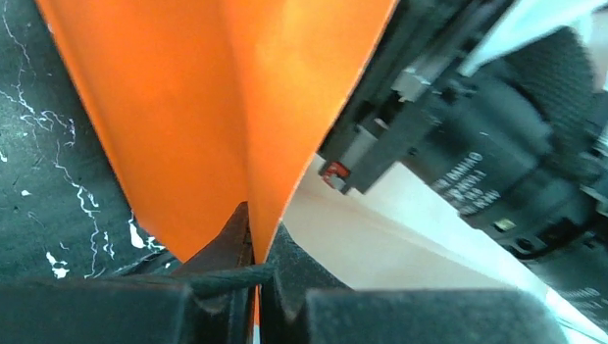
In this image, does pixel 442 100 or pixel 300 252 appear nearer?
pixel 300 252

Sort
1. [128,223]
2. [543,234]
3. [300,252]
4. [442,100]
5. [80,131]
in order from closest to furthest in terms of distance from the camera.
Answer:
[300,252] → [442,100] → [543,234] → [80,131] → [128,223]

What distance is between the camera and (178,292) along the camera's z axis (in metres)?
0.034

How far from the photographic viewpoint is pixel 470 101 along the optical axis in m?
0.135

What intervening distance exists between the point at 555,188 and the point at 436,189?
0.124ft

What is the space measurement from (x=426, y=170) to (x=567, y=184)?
4.2 cm

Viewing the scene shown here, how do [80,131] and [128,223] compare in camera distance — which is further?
[128,223]

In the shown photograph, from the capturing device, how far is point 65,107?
282 millimetres

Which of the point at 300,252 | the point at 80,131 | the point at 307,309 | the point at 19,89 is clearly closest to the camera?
the point at 307,309

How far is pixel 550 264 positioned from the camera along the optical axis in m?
0.150

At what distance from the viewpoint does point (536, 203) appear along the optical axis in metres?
0.141

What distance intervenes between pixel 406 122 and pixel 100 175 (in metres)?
0.261

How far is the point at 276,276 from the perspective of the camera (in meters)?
0.082

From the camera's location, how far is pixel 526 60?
5.34 inches

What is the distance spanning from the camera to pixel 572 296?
15.4 cm

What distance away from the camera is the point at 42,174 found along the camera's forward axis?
0.287m

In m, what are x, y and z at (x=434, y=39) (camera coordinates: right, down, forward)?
(0.036, -0.037, 0.121)

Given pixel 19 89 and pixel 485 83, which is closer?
pixel 485 83

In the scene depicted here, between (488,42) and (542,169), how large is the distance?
0.154ft

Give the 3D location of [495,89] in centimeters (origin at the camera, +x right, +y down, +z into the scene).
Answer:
(5.9, -2.6, 13.6)

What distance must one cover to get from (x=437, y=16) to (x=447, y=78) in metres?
0.017

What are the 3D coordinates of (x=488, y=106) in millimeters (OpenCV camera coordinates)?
(57, -20, 136)

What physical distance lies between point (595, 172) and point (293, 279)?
0.105 metres
